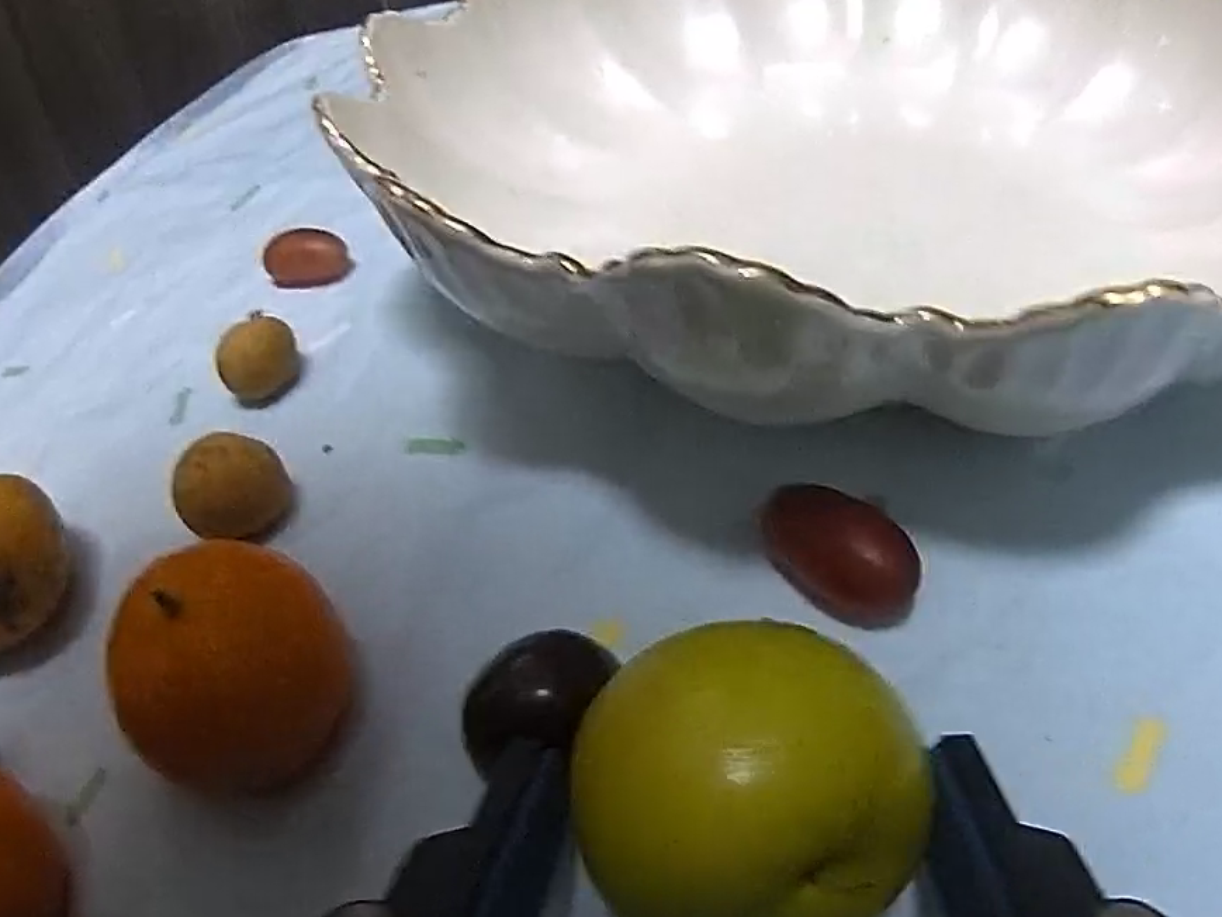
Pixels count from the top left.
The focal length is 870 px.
Scanning the photo bottom row first and moving up, which gets encountered earlier, the red date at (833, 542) or the green apple? Return JSON. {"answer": "the green apple"}
Would the red date need a longer hook than the green apple to pull it in to the camera? Return JSON. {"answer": "yes"}
A robot must reject the incorrect claim about distance to the camera. Which does it reject: the red date is nearer or the green apple is nearer? Return JSON. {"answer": "the red date is nearer"}
